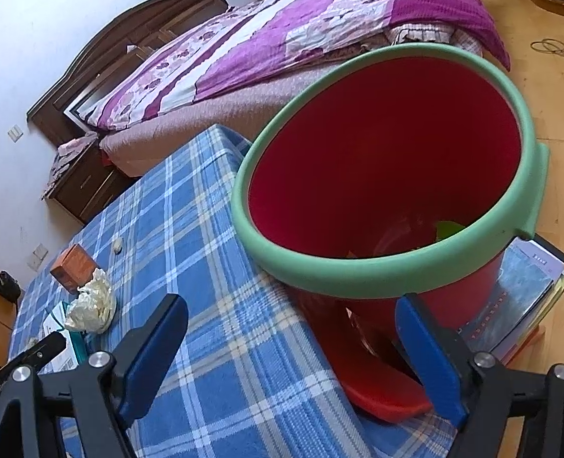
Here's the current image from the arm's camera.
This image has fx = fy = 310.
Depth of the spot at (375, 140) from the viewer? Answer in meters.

0.327 m

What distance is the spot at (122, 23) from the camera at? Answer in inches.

67.7 in

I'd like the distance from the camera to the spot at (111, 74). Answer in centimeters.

172.9 cm

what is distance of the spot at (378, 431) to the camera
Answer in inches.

7.2 in

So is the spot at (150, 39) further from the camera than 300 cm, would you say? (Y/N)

N

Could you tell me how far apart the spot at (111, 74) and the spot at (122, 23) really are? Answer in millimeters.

475 mm

